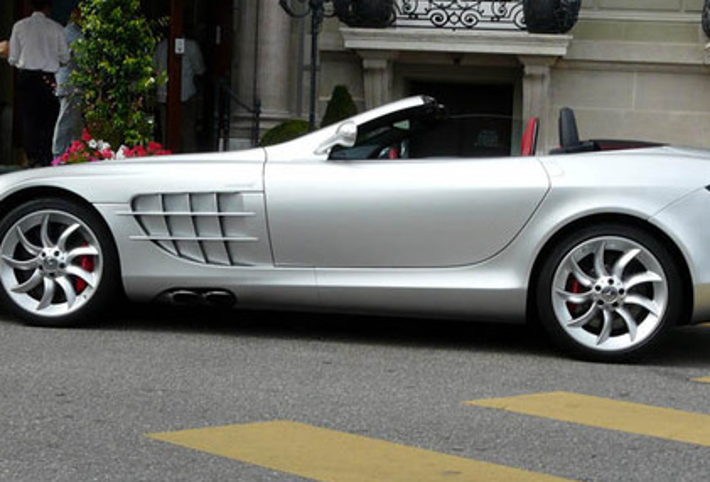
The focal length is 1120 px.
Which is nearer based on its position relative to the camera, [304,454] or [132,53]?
[304,454]

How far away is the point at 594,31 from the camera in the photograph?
14074 mm

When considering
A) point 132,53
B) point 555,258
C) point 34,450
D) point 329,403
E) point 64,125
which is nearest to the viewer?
point 34,450

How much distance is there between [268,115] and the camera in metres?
14.2

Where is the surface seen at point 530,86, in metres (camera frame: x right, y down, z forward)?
(2.19, -1.92, 13.90)

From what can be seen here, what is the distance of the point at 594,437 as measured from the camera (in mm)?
4155

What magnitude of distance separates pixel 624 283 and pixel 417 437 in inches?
76.5

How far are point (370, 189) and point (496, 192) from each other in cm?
66

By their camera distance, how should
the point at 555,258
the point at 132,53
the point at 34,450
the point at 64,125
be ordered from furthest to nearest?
the point at 64,125 > the point at 132,53 > the point at 555,258 > the point at 34,450

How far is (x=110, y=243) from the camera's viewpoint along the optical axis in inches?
243

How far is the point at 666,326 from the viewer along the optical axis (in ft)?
18.3

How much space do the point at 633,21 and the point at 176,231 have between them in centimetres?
948

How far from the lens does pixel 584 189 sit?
5657 mm

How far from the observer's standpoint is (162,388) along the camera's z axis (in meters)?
4.83

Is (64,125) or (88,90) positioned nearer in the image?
(88,90)

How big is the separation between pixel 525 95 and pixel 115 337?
29.2 feet

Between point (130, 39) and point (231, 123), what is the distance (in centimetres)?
424

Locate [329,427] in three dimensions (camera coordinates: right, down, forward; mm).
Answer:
(-94, 698, 4223)

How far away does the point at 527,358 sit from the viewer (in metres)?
5.82

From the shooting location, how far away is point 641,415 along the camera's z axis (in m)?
4.56

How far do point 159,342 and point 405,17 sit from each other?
29.6 ft

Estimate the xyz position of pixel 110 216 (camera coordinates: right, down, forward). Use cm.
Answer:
(-132, -13, 614)
